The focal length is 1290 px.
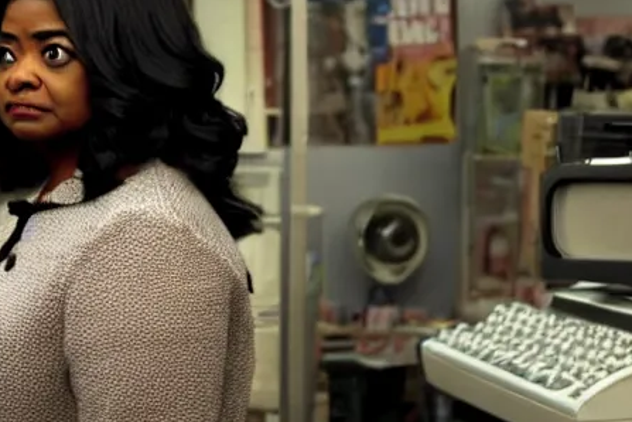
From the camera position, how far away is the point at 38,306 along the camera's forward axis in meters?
1.27

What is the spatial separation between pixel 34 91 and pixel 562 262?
1420 millimetres

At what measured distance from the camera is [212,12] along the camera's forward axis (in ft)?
10.3

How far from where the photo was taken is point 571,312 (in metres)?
2.56

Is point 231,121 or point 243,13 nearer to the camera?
point 231,121

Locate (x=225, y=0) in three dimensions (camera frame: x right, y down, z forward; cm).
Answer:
(-22, -51, 315)

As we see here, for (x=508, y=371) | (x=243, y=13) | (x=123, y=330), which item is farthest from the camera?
(x=243, y=13)

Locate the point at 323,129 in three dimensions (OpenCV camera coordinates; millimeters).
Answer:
(18, -199, 3170)

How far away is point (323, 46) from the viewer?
10.3 ft

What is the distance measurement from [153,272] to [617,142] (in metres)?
1.76

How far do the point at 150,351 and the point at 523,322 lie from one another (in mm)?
1482

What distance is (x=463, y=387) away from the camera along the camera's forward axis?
2491 mm

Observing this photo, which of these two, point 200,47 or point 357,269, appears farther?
point 357,269

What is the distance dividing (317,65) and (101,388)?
6.63 feet

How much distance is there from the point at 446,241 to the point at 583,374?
1.13 meters

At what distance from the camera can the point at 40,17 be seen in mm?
1347

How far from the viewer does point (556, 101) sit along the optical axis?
10.3 feet

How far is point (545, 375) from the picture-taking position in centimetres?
218

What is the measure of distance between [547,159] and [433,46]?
395mm

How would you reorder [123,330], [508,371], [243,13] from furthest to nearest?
[243,13], [508,371], [123,330]

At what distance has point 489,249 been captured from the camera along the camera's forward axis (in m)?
3.20

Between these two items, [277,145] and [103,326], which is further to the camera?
[277,145]

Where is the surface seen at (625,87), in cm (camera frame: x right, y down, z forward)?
(76, -30, 315)
